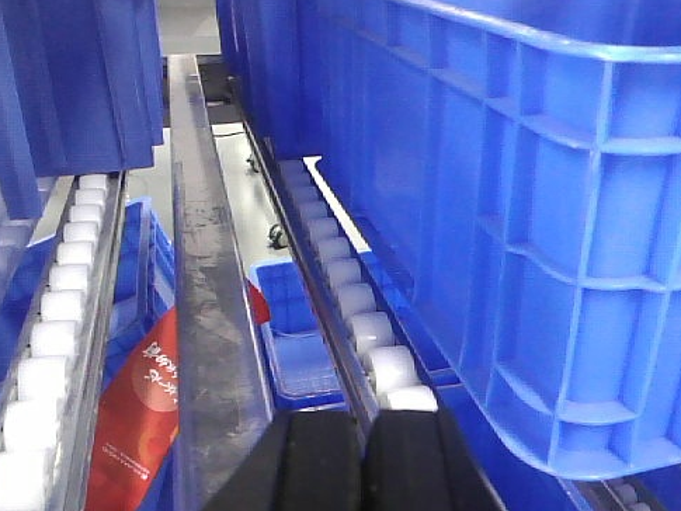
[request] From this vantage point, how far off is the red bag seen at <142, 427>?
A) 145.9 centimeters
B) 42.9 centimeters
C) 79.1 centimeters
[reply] C
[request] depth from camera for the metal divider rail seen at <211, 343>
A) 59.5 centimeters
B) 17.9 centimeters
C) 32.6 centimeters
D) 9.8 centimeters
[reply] C
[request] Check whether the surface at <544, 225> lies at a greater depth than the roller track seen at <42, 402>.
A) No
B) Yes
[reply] A
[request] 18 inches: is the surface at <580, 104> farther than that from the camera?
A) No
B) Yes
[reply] A
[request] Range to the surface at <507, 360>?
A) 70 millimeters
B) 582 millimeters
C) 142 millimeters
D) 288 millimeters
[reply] D
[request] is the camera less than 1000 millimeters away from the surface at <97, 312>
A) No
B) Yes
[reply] B
